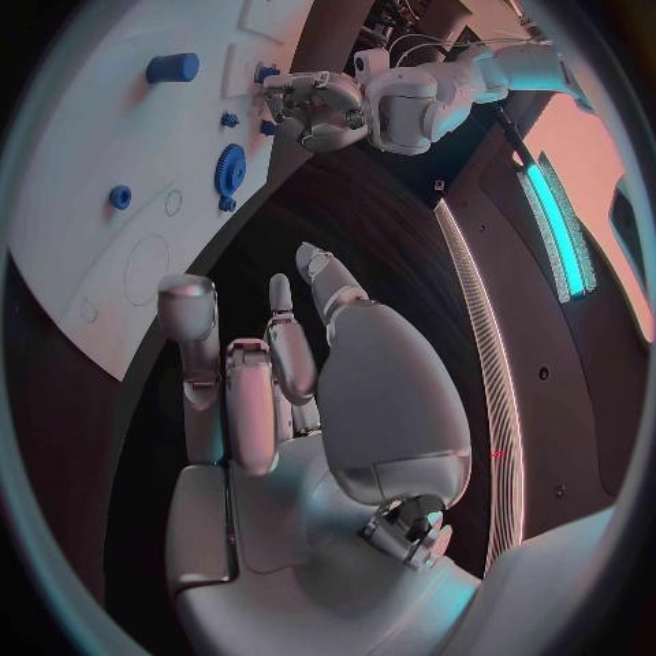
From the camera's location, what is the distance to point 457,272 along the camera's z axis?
1.671 metres

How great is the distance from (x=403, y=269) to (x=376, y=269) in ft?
0.943

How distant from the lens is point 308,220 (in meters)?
0.927

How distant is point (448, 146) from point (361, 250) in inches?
108.55

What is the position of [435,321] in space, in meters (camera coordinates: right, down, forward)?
(0.735, -0.037, 1.079)

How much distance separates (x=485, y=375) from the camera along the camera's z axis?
1041mm

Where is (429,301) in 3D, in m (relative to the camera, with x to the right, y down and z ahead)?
(0.741, -0.153, 1.151)

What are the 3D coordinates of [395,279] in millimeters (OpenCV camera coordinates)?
(444, -242, 1063)

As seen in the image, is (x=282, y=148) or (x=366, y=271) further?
(x=366, y=271)

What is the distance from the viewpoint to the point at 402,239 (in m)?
1.348

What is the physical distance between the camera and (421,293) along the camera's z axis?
114.2cm

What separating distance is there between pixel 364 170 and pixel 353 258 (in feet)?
4.756

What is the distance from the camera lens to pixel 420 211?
6.665 feet

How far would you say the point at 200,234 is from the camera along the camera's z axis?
0.208 meters

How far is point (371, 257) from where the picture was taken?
104.1cm

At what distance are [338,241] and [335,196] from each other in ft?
1.431

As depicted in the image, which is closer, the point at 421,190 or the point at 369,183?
the point at 369,183

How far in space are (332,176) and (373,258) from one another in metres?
0.763

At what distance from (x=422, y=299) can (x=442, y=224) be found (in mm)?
1848

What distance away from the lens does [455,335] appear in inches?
44.67

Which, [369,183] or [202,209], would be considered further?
[369,183]

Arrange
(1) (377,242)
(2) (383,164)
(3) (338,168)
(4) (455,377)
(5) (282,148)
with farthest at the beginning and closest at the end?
(2) (383,164) → (3) (338,168) → (1) (377,242) → (4) (455,377) → (5) (282,148)

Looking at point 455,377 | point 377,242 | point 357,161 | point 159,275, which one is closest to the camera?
point 159,275
